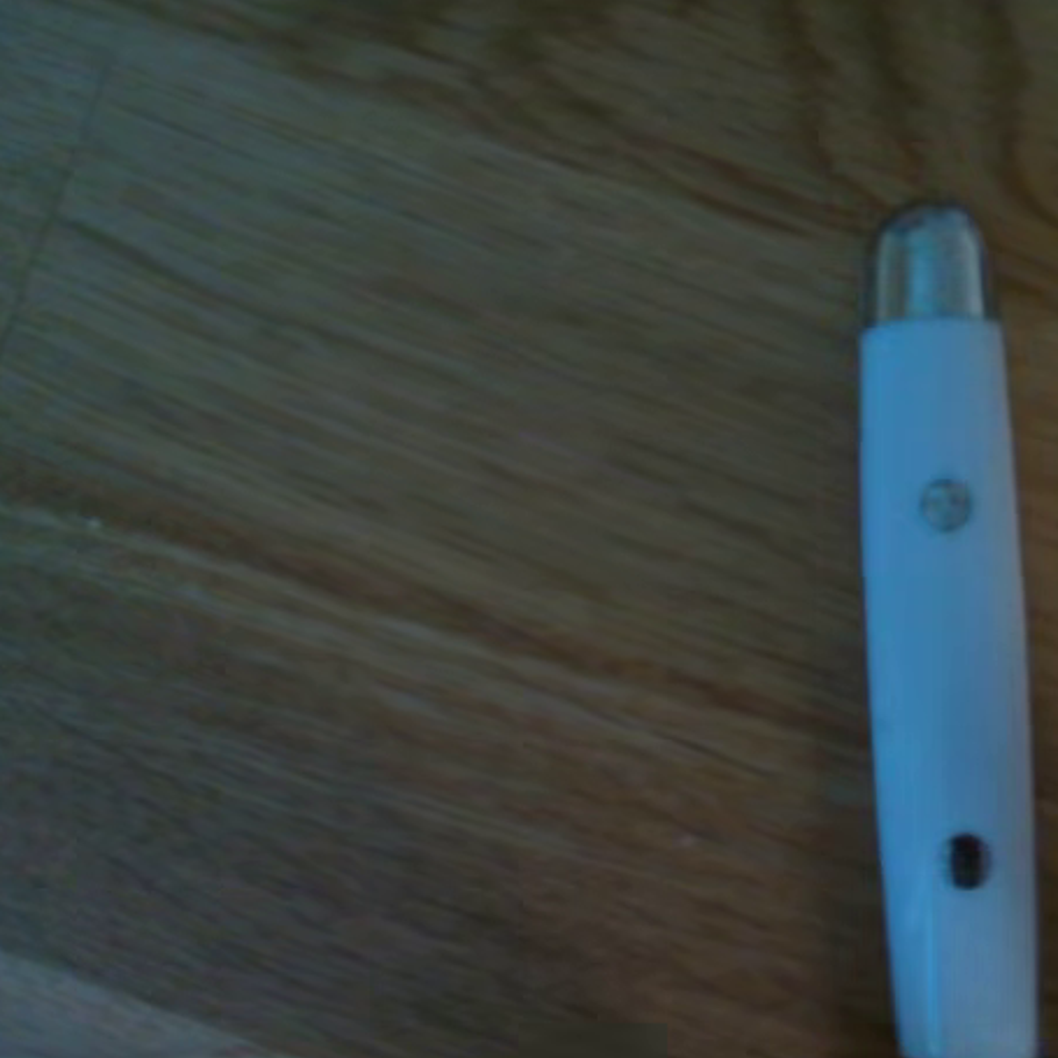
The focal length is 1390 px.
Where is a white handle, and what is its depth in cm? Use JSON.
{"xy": [947, 726], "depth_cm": 13.7}
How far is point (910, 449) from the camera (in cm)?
14.3
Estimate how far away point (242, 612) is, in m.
0.156
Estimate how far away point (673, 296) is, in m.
0.161
